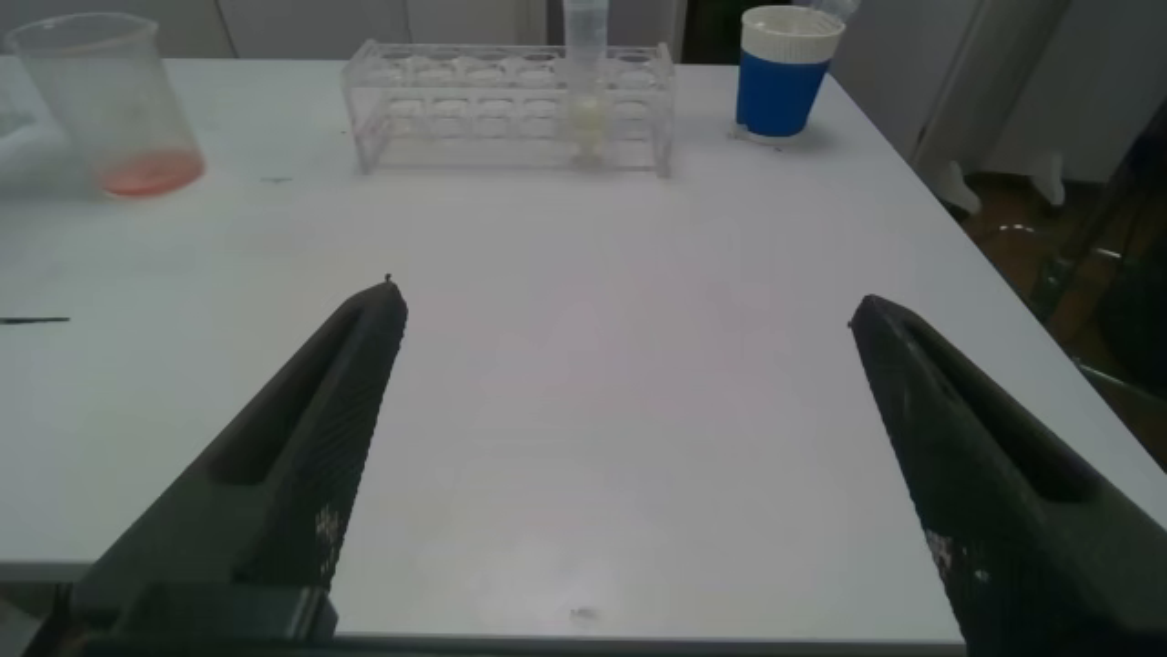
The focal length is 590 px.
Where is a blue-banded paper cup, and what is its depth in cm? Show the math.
Position in the image: (792, 35)
Edges: (741, 72), (823, 77)
Size in pixels = sqrt((823 - 741)^2 + (77 - 72)^2) = 82 px
Actual size: about 6.2 cm
Depth = focal length * actual size / size in pixels = 590 * 6.2 / 82 = 44.6 cm
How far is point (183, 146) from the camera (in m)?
0.434
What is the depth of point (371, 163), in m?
0.458
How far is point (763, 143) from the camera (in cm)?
49.5
